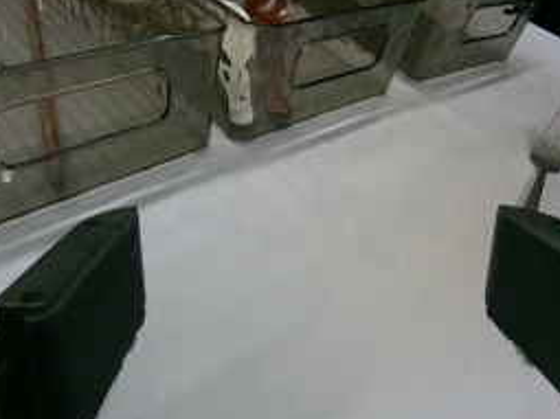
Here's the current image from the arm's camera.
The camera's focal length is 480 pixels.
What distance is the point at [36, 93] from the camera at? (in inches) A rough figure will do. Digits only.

7

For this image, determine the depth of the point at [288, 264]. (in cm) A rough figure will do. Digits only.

24

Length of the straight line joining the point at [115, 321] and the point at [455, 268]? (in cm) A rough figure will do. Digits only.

21

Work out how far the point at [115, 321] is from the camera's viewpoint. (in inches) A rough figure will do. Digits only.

3

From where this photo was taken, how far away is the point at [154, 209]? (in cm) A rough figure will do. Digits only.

25

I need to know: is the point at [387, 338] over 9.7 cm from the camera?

yes

